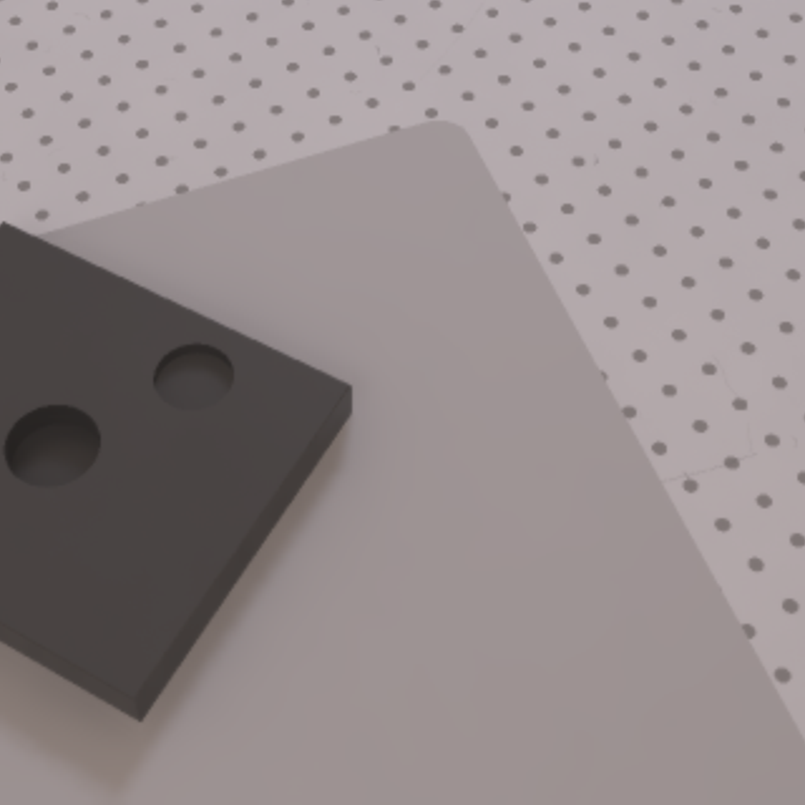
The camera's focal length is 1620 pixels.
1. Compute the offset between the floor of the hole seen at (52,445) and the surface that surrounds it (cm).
~1.2 centimeters
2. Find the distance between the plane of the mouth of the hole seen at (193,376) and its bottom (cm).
~0.5 centimeters
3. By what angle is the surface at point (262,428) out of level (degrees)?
~0 deg
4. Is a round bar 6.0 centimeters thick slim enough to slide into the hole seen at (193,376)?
nope
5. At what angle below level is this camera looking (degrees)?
~57 deg
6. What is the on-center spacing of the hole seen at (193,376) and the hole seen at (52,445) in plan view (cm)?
~5.3 centimeters
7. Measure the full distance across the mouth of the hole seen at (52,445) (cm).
~3.2 centimeters
